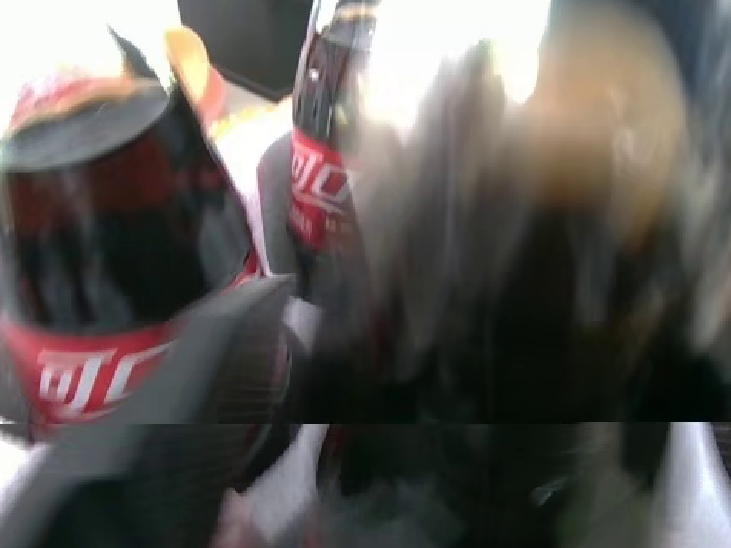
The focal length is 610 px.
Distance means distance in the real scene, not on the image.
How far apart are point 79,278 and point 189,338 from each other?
4.2cm

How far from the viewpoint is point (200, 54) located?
0.447 meters

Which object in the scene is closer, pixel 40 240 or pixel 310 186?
pixel 40 240

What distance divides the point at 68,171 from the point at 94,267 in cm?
1.7

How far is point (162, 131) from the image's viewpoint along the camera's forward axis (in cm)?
11.2

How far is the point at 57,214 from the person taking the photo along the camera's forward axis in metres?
0.106

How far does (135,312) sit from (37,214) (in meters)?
0.023

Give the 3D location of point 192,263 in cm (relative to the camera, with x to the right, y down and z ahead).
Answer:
(-3.3, -0.2, 11.8)

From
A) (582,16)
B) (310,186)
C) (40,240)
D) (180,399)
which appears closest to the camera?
(582,16)

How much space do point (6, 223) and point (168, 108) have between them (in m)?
0.034

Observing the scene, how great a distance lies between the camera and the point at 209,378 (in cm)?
7.4

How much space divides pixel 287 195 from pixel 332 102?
1.38 inches

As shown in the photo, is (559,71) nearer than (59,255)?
Yes

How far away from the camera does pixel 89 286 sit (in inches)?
4.34

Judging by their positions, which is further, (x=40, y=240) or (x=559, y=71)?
(x=40, y=240)

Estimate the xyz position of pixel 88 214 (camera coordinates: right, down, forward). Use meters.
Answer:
(-0.047, -0.010, 0.107)

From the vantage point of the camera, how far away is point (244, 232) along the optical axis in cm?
13.3

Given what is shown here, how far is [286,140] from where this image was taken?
178 mm

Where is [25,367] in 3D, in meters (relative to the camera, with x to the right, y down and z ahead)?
(-0.064, 0.018, 0.120)

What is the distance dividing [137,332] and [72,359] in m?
0.013

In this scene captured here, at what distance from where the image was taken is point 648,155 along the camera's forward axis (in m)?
0.051

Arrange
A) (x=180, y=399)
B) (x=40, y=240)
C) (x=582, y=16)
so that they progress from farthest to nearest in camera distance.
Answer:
(x=40, y=240) > (x=180, y=399) > (x=582, y=16)

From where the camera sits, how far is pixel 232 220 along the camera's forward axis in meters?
0.128
